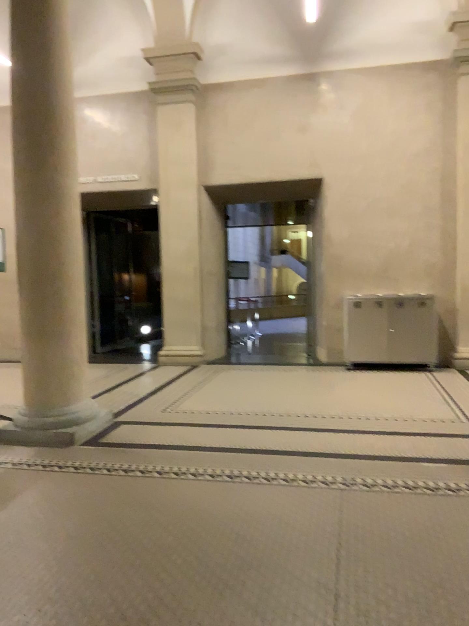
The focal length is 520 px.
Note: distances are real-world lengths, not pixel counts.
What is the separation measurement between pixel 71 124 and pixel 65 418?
8.08 ft

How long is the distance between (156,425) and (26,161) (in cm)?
250

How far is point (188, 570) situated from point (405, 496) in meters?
1.42

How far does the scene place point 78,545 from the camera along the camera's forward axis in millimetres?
2602

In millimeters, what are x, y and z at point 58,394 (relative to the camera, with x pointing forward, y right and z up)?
(4352, -1462, -731)

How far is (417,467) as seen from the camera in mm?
3545

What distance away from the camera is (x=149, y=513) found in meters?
2.94

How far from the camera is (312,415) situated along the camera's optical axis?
4.79 m

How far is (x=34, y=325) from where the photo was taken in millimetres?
4367

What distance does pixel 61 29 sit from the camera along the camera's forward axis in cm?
423

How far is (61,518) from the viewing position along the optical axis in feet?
9.51

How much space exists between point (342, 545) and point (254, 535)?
0.44 metres

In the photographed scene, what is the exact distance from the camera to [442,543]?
2551 millimetres

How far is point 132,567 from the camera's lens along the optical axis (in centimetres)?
240

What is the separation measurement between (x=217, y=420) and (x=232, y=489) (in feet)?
4.99

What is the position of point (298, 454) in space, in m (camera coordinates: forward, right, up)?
(3.87, 0.48, -1.10)

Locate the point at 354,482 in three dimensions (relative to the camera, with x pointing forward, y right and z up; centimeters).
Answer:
(334, 77, -112)

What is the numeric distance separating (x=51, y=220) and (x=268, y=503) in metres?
2.80
